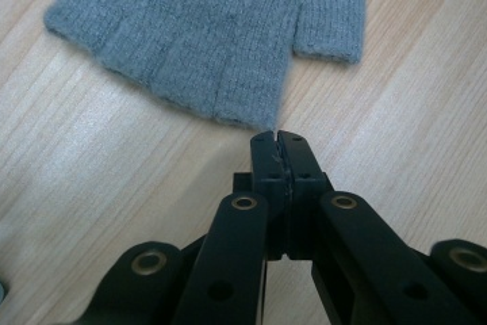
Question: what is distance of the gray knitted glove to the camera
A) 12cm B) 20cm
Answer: A

